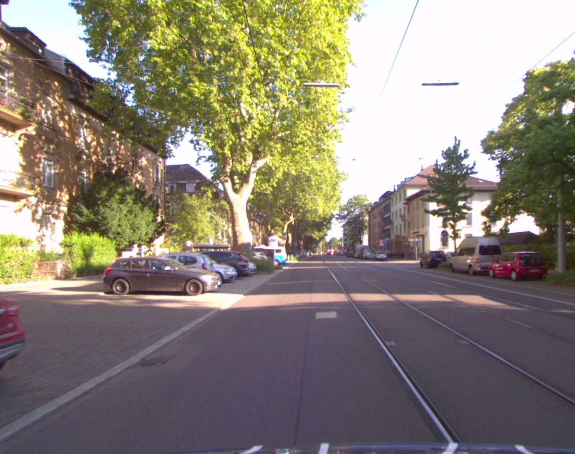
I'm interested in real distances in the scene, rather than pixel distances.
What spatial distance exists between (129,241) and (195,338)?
20670 millimetres

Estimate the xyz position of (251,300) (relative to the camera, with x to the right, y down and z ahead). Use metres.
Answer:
(-1.21, 2.67, 13.69)

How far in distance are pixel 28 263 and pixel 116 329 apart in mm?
12341

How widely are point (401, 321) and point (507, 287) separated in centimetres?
1026

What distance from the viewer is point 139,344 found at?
764 cm

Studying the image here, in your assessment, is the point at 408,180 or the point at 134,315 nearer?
the point at 134,315

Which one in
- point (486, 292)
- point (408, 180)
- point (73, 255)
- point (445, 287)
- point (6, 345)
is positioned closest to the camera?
point (6, 345)

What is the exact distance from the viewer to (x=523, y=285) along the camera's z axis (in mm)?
16647

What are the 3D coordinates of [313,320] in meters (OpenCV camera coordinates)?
(0.69, 2.28, 9.07)

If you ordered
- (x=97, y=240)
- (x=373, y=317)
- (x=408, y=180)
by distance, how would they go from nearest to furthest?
(x=373, y=317)
(x=97, y=240)
(x=408, y=180)

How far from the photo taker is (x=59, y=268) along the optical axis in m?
20.6

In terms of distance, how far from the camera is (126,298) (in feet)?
47.7

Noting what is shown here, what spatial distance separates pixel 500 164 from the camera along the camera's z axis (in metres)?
27.0

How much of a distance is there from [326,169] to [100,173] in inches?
1284

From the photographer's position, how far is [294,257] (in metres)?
58.4

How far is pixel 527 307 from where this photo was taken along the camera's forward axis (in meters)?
9.82

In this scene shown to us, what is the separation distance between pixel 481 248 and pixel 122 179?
24.9 m

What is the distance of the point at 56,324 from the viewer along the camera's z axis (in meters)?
9.60

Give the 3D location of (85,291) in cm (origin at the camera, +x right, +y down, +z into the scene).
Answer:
(-803, 267, 1617)

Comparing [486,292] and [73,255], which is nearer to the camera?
[486,292]

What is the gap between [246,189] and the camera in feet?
92.2

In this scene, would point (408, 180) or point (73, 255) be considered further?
point (408, 180)

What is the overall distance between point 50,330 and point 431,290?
12158 millimetres
